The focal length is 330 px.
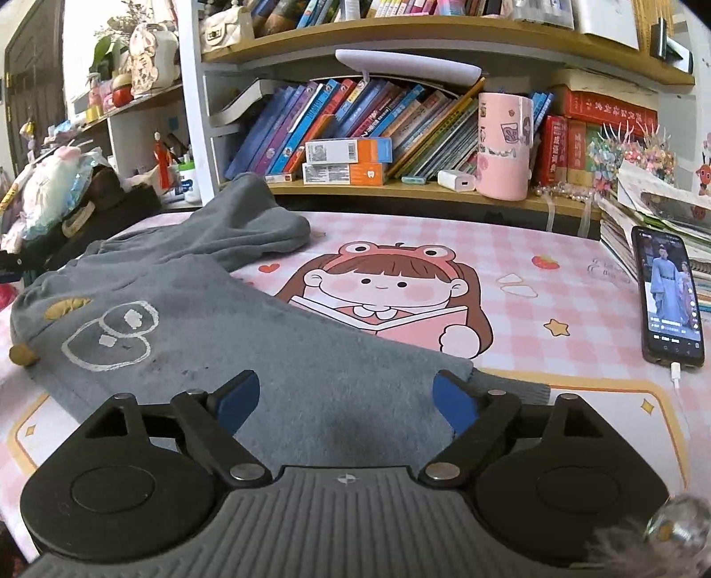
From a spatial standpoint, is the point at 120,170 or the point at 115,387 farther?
the point at 120,170

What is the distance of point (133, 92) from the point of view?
1.776 ft

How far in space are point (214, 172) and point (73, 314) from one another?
1.354ft

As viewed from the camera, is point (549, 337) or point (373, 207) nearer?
point (549, 337)

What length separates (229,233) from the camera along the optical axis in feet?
1.320

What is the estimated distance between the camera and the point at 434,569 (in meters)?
0.033

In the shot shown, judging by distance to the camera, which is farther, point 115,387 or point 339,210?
point 339,210

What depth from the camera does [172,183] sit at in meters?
0.688

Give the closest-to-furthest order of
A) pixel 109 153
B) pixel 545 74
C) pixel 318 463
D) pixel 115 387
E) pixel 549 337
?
pixel 318 463
pixel 115 387
pixel 549 337
pixel 545 74
pixel 109 153

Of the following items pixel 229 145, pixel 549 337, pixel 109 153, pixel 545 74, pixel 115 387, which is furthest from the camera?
pixel 109 153

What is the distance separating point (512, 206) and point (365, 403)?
16.29 inches

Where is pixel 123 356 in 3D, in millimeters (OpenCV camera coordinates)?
(-192, 52, 239)

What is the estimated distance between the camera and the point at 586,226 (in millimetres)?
413

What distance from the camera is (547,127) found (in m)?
0.423

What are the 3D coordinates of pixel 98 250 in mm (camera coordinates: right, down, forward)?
(-412, -78, 442)

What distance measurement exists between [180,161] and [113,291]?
610 millimetres

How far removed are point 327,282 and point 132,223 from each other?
58.0 centimetres

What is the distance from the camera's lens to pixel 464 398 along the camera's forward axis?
102 mm

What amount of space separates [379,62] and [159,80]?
0.459 m

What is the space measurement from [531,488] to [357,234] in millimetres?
421

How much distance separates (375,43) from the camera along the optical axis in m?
0.474

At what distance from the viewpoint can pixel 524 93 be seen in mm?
457

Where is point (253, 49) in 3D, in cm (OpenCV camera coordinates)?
(-16.6, -45.1, 46.8)
